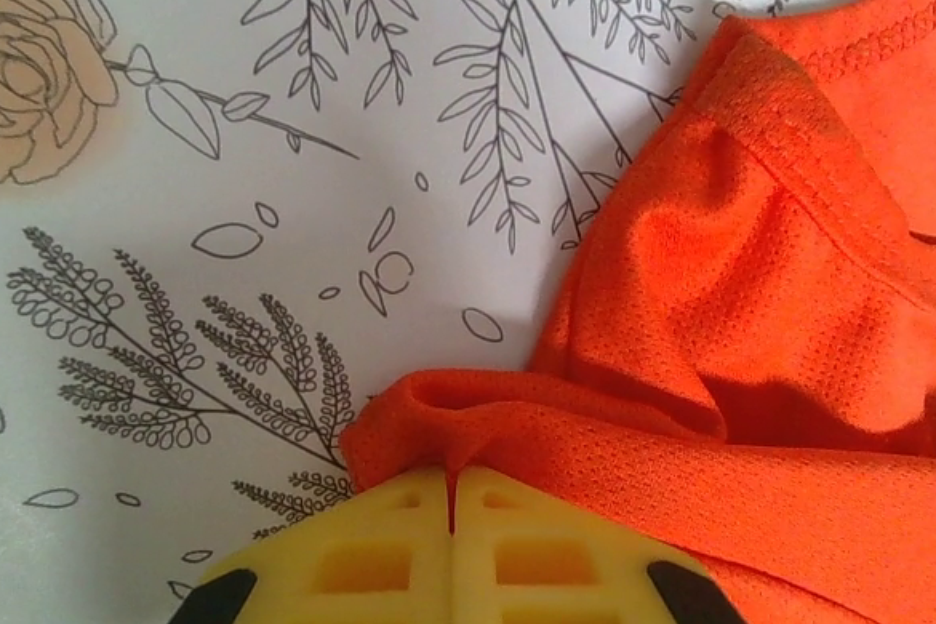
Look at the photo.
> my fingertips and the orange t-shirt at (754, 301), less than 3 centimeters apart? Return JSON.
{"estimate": false}
